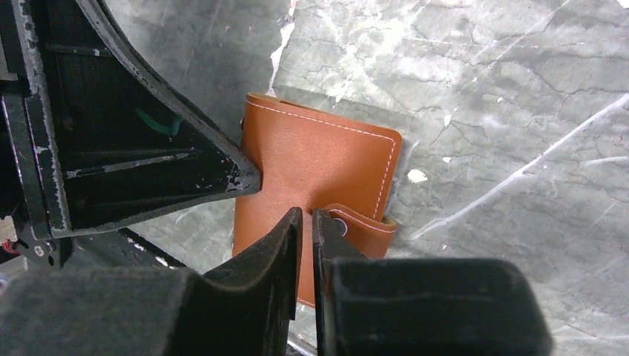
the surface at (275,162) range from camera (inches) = 6
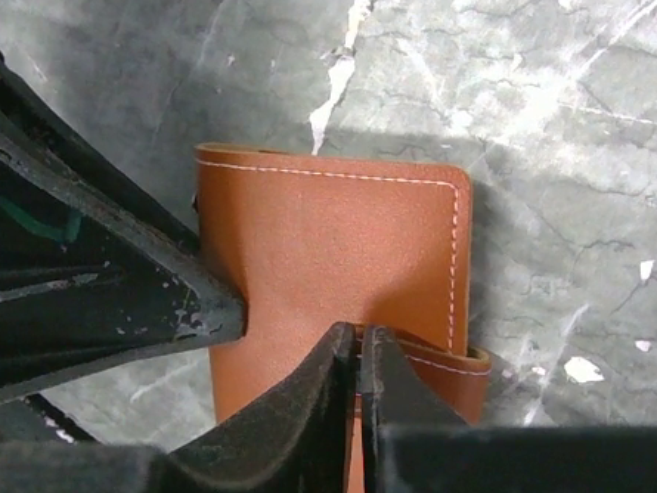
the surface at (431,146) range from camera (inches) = 6
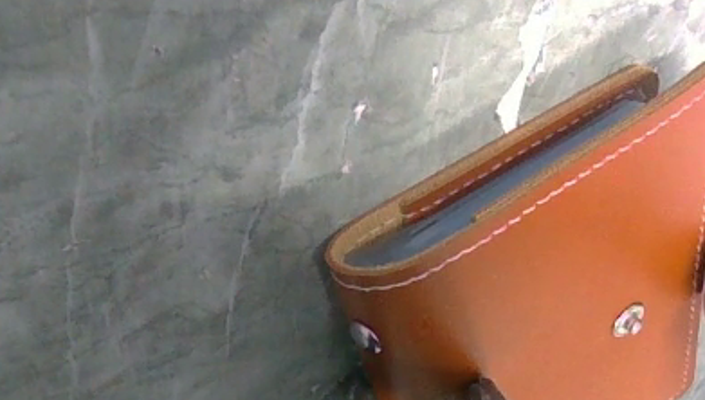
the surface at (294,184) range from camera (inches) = 5
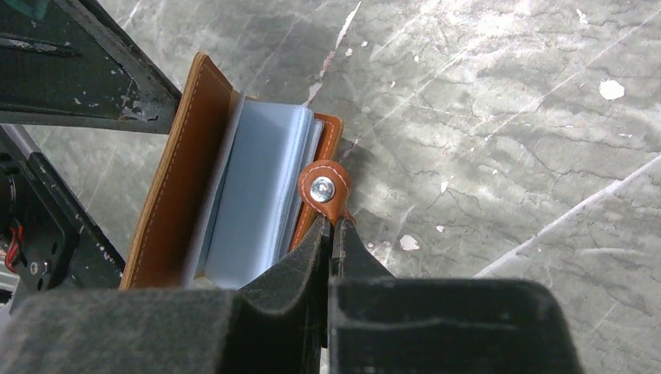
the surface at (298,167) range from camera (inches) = 6
